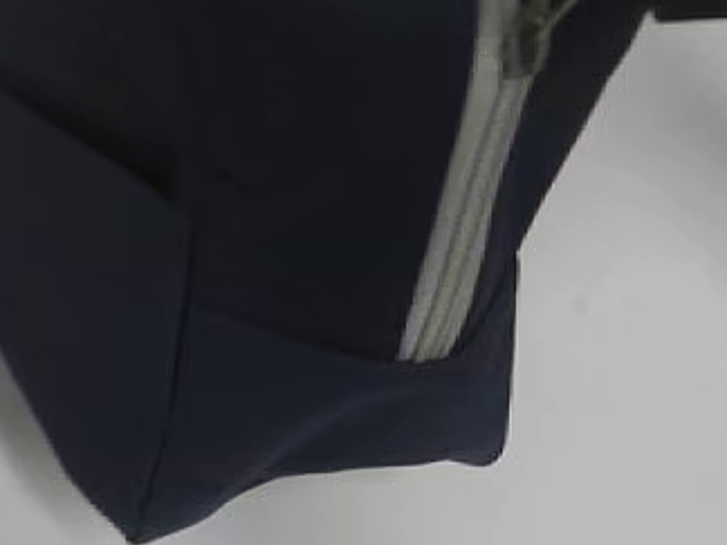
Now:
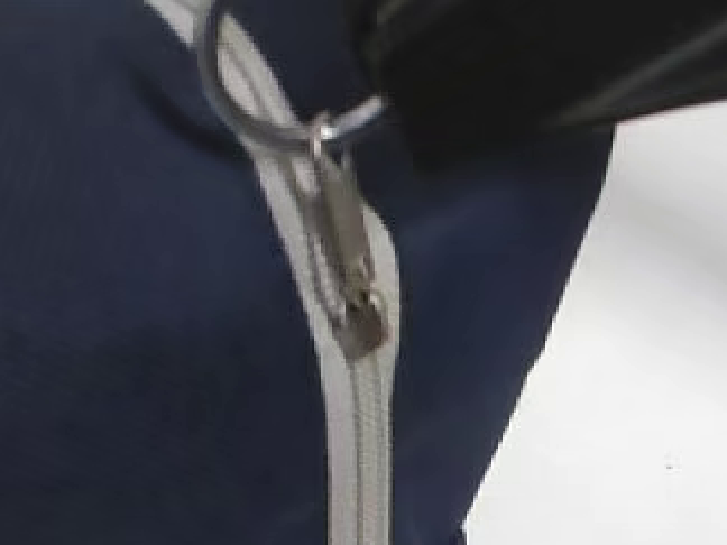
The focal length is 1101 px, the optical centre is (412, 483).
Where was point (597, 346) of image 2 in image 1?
[663, 275]
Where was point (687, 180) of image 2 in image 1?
out of view
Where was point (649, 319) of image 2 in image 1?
[715, 263]
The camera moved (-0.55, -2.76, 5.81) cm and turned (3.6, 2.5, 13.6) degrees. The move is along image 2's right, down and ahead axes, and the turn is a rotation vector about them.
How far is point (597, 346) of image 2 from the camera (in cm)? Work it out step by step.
In image 1: (663, 275)
Lens distortion: small
With the camera's turn undone = (663, 275) rotated by (-3.6, -2.5, -13.6) degrees = (564, 300)
Parallax in y = 300 − 346 = -46 px
Pixels from centre = 300 − 483 = -183 px
Depth = (focal length × move down − pixels from centre × move ahead) / parallax = (1101 × (-2.76) − (-183) × 5.81) / (-46) = (-3038.76 − (-1063.23)) / (-46) = -1975.53 / (-46) = 42.9 cm
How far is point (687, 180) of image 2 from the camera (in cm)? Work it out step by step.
In image 1: out of view, so can't triangulate
Estimated depth ≈ 48.5 cm
